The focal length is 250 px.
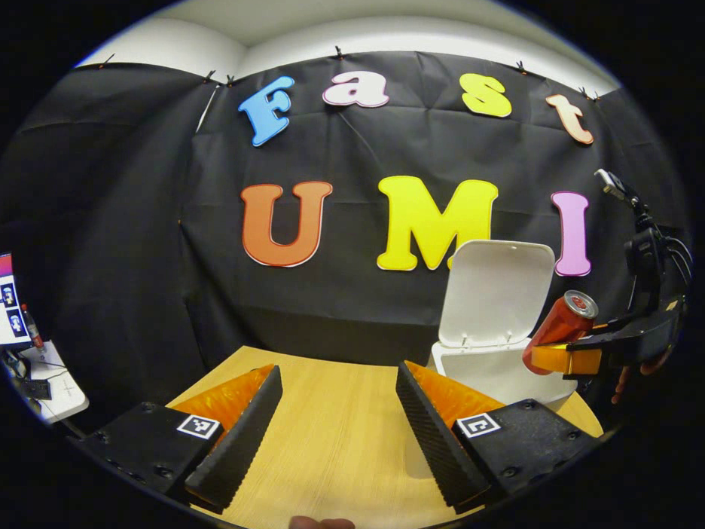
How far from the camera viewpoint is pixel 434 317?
65.4cm

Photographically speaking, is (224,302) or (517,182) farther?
(224,302)

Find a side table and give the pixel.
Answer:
[65, 390]

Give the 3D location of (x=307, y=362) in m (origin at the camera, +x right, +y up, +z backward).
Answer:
(-0.132, -0.332, -0.658)

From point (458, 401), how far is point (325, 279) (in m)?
0.596

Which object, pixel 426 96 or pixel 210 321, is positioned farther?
pixel 210 321

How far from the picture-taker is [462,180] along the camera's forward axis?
0.597 m

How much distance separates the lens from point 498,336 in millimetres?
338

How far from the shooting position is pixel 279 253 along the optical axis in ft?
2.207

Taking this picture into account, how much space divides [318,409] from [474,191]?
753 millimetres

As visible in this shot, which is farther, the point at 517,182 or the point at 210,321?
the point at 210,321

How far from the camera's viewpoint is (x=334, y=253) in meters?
0.658

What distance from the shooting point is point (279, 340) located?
712mm

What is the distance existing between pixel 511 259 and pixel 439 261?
0.345 metres

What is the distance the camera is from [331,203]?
0.640 m

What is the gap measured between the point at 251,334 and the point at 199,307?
0.718ft

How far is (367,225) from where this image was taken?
2.100 feet

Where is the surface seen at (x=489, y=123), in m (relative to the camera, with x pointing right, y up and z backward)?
(0.444, 0.512, -0.549)
